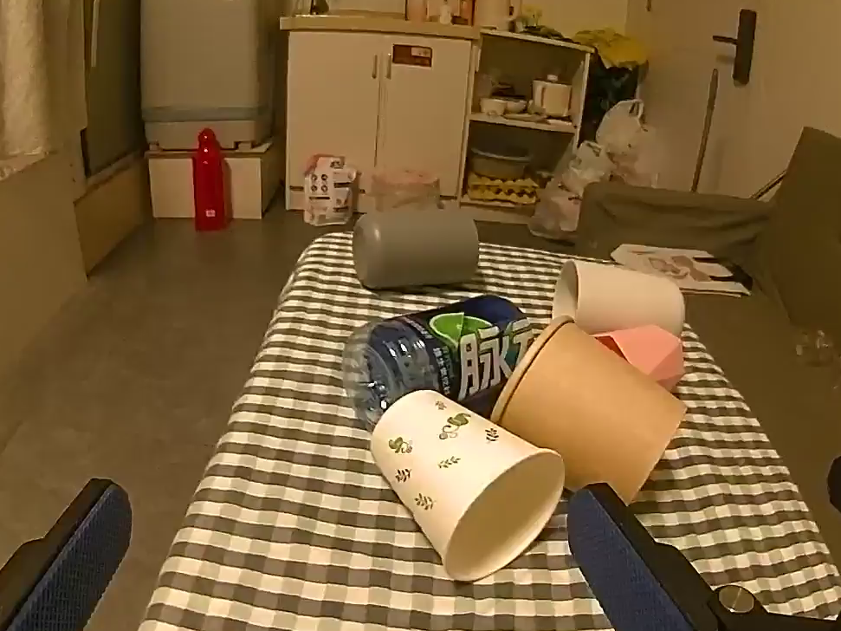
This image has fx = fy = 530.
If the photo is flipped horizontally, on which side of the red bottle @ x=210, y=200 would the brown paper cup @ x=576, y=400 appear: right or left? left
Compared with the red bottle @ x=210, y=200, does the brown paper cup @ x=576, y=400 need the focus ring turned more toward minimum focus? yes
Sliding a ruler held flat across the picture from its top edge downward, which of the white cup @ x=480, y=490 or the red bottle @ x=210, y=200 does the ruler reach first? the red bottle
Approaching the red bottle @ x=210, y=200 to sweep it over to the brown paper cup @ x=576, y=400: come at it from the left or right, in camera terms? left
